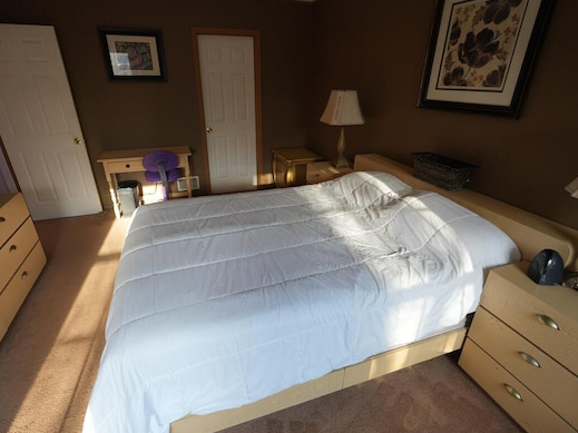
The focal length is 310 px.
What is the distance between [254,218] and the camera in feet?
6.69

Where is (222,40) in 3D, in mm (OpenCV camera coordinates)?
(-766, -2007, 3604)

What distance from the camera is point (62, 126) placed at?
3.23 meters

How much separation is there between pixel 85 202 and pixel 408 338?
11.9ft

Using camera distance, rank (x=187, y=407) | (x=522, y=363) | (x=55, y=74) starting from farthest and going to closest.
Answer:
(x=55, y=74) > (x=522, y=363) > (x=187, y=407)

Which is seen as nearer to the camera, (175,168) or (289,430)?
(289,430)

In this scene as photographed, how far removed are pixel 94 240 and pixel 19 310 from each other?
0.99m

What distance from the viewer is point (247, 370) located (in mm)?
1231

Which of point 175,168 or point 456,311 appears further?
point 175,168

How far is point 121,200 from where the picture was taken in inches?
136

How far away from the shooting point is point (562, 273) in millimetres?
1432

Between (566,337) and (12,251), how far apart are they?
10.2 feet

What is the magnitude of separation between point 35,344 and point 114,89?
2.64m

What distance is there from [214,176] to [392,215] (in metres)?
2.81

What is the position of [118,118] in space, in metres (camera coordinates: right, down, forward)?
(-1.90, -1.09, 3.46)

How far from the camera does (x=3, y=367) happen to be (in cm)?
171

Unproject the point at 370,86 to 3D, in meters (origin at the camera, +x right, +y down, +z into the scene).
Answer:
(0.74, -1.19, 2.92)

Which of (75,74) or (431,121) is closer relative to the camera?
(431,121)

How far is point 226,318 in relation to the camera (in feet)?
3.97

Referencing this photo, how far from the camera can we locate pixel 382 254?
5.42 ft

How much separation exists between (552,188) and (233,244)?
1698mm

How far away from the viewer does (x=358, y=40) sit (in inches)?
119

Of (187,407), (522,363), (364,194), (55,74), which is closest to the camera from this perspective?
(187,407)
